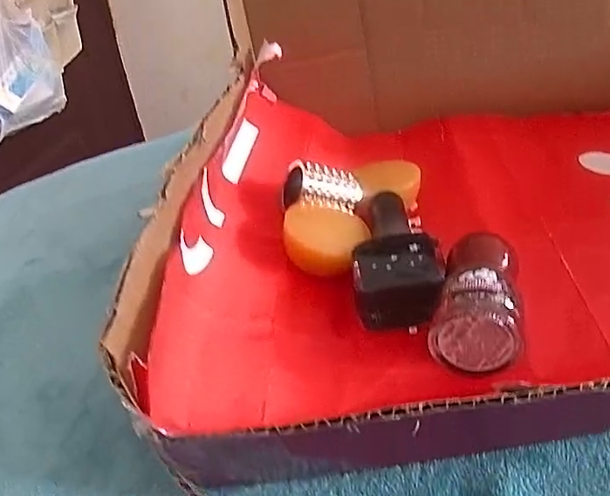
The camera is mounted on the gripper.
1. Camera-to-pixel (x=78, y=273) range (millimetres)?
304 mm.
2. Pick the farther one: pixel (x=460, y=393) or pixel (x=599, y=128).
Pixel (x=599, y=128).
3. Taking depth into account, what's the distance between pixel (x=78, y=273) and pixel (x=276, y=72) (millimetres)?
170 mm.
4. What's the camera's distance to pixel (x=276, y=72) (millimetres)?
336 mm.
